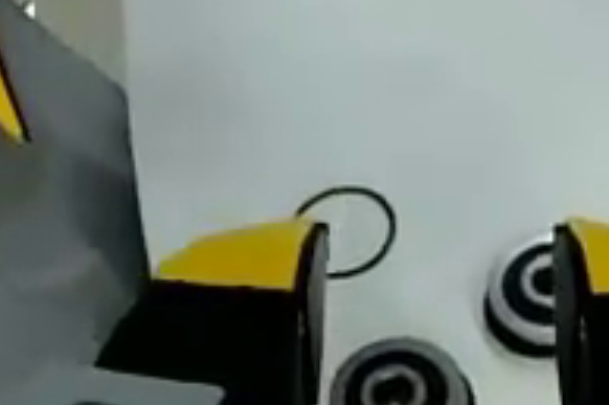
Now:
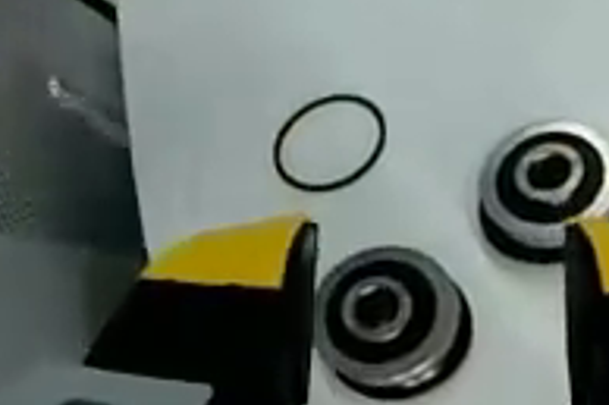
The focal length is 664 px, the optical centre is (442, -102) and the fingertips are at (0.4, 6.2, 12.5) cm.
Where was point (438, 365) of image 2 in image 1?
out of view
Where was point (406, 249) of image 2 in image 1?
[417, 340]
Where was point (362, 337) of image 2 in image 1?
out of view
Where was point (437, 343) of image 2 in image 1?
out of view
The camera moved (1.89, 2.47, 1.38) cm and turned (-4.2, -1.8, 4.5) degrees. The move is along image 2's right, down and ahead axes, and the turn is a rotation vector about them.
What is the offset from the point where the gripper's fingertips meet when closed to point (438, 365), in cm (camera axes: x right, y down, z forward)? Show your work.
Same point in image 1: out of view, so can't triangulate
Depth by eye ≈ 13.9 cm
Right of the camera ≈ -0.1 cm
Down from the camera ≈ 11.9 cm
Offset = (right, down, depth) − fingertips = (-0.1, 11.9, 13.9) − (0.4, 6.2, 12.5) = (-0.5, 5.7, 1.4) cm
Between the fingers? no
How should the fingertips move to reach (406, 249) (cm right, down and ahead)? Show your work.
Same point in image 1: (417, 340)
Lens distortion: too large to triangulate
Depth by eye ≈ 16.7 cm
Right of the camera ≈ -1.0 cm
Down from the camera ≈ 9.8 cm
Offset = (right, down, depth) − fingertips = (-1.0, 9.8, 16.7) − (0.4, 6.2, 12.5) = (-1.4, 3.6, 4.2) cm
Between the fingers? no
